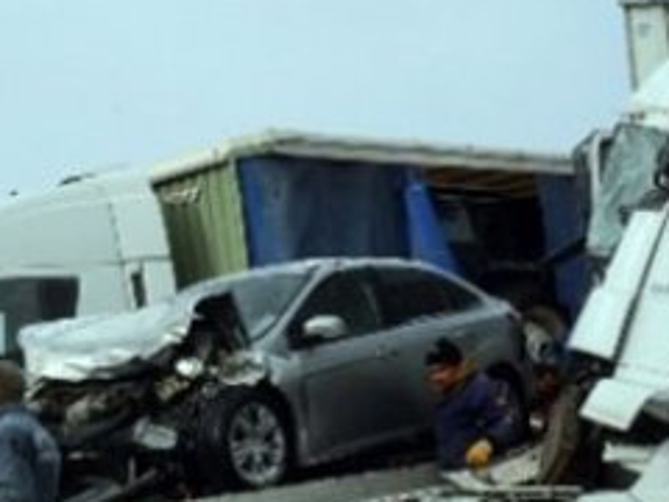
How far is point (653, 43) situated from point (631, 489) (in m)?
4.06

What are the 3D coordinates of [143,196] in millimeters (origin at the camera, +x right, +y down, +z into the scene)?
(-1535, -436, 14347)

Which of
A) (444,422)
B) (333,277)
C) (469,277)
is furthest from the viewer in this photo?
(469,277)

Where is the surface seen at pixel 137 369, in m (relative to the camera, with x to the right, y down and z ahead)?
(-1.09, 0.66, 9.94)

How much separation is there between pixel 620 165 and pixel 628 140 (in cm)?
12

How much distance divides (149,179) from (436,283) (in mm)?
3652

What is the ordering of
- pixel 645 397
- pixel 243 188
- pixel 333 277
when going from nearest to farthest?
pixel 645 397 < pixel 333 277 < pixel 243 188

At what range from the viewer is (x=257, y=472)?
9814 mm

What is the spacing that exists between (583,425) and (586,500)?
844mm

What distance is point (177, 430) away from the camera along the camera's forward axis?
964cm

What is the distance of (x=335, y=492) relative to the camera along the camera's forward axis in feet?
29.1

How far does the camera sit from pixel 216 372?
9969mm

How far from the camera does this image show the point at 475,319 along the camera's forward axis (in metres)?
11.9

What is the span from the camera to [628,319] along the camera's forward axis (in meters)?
7.26

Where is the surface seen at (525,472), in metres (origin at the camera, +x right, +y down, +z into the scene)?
(0.85, 0.99, 8.14)

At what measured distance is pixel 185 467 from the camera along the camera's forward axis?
9571 millimetres

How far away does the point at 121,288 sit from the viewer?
13.9m

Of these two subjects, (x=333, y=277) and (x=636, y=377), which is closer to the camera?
(x=636, y=377)

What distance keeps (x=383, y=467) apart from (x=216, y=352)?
1.31m

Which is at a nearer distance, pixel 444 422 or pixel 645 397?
pixel 645 397

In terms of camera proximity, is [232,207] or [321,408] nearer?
[321,408]

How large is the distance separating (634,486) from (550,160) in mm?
10675

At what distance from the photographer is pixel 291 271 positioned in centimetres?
1097
